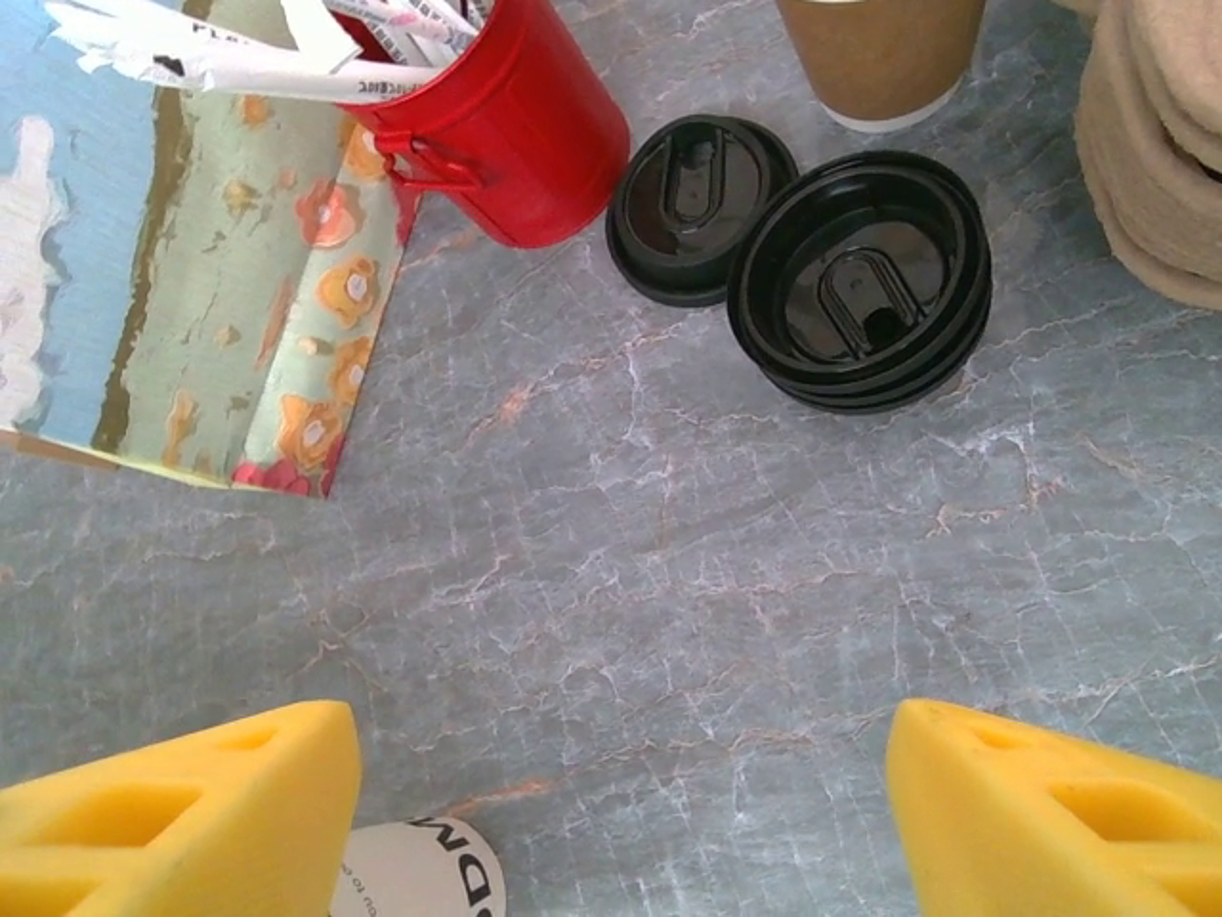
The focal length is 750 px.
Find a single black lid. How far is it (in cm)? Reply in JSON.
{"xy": [697, 182], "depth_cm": 32.5}
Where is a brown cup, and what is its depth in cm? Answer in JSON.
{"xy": [883, 58], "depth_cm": 26.3}
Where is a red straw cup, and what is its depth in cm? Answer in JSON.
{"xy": [506, 125], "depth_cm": 29.0}
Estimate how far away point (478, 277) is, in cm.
38.0
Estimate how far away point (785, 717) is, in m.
0.28
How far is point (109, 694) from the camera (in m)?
0.41
